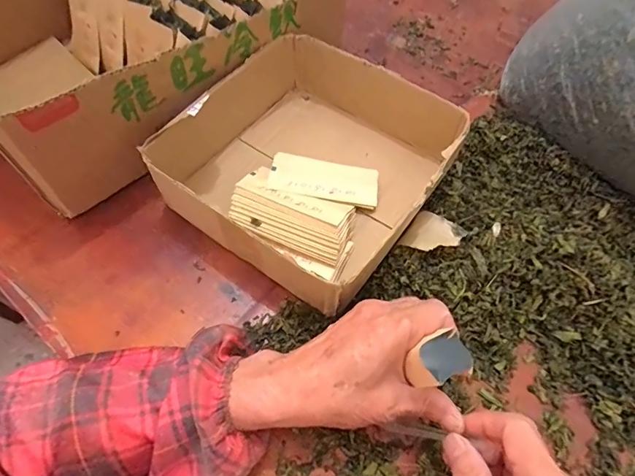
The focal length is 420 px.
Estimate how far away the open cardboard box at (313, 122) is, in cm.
42.2
